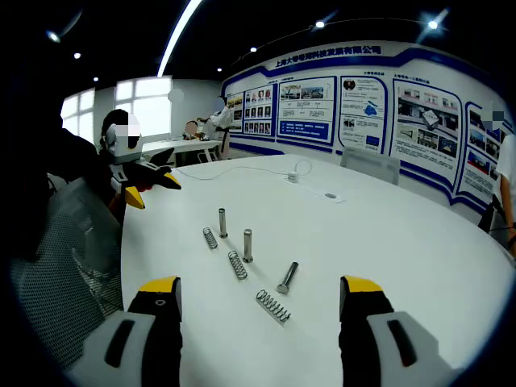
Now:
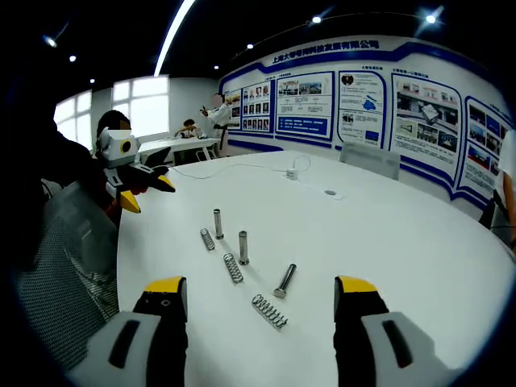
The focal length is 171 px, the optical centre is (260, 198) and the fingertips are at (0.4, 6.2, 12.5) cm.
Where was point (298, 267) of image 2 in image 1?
[300, 265]
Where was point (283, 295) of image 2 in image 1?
[286, 291]
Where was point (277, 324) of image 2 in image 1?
[281, 318]
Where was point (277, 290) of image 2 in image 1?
[280, 286]
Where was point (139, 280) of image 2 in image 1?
[140, 277]
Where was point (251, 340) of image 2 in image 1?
[255, 334]
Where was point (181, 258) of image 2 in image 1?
[183, 256]
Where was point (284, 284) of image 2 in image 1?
[287, 280]
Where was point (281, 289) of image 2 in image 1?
[284, 285]
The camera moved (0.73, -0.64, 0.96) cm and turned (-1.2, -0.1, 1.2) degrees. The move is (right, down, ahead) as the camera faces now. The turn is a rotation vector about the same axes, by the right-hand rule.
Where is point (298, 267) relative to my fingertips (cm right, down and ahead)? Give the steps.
Match in image 1: (300, 265)
Lens distortion: small
Corrected for the turn = (300, 265) rotated by (1.2, 0.1, -1.2) degrees = (301, 260)
Parallax in y = 260 - 267 = -7 px, too small to triangulate
Estimated depth: about 24.9 cm
Right of the camera: about 6.0 cm
Down from the camera: about 10.9 cm
Offset = (right, down, depth) - fingertips = (6.0, 10.9, 24.9) - (0.4, 6.2, 12.5) = (5.6, 4.7, 12.4) cm
Between the fingers? no
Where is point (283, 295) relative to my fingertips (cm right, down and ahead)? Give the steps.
Match in image 1: (286, 291)
Lens distortion: too large to triangulate
Estimated depth: about 19.4 cm
Right of the camera: about 2.9 cm
Down from the camera: about 12.5 cm
Offset = (right, down, depth) - fingertips = (2.9, 12.5, 19.4) - (0.4, 6.2, 12.5) = (2.5, 6.3, 6.9) cm
Between the fingers? no
